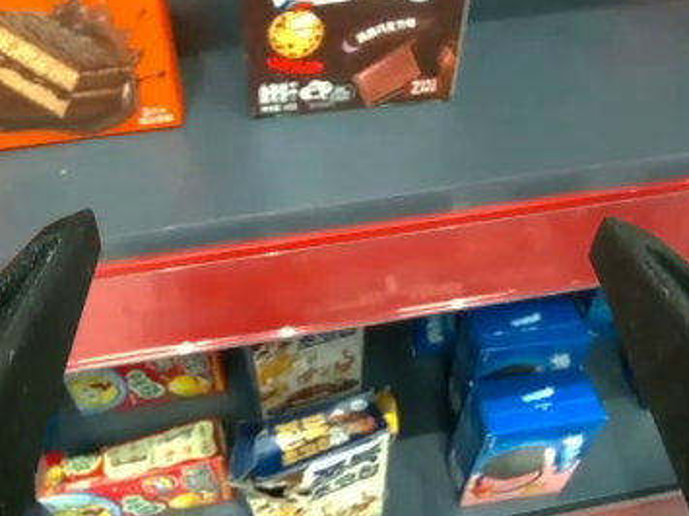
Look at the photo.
the spot at column 198, row 478 distance from lens	53 centimetres.
the spot at column 109, row 30 depth value	23 centimetres.
camera-to-spot at column 59, row 466 distance	50 centimetres.
the spot at column 65, row 150 vs the spot at column 32, row 28 farther	The spot at column 65, row 150.
range delta the spot at column 224, row 485 minus the spot at column 418, row 146	29 centimetres.
the spot at column 32, row 28 to the spot at column 109, row 30 dist	3 centimetres.
real distance the spot at column 224, row 485 to the spot at column 198, row 478	3 centimetres.
